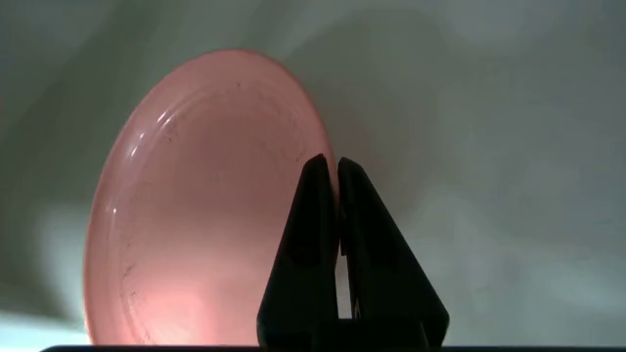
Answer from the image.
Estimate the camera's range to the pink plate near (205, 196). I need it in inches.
6.6 in.
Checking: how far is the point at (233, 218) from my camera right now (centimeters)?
16.1 cm.
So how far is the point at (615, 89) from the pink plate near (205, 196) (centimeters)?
19.6 cm.
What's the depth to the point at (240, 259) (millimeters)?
156 mm.
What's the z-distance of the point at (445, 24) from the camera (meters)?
0.194 m.
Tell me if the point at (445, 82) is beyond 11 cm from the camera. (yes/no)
Yes.
